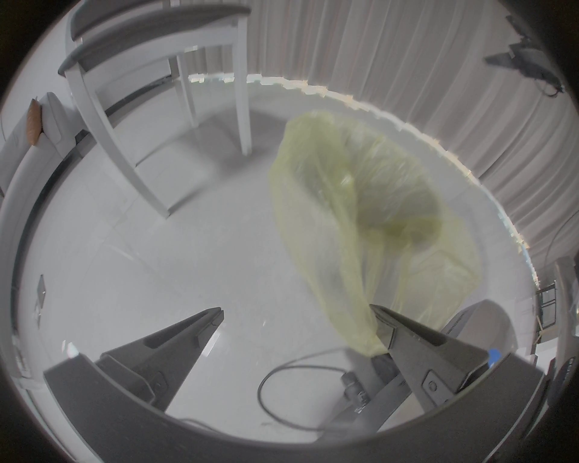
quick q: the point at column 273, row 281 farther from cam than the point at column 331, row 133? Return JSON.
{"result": true}
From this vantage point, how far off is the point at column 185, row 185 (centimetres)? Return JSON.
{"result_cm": 42.1}
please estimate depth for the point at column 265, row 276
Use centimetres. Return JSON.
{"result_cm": 33.4}
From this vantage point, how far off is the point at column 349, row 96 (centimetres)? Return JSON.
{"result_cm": 90.5}
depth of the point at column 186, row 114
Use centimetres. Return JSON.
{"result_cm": 64.2}
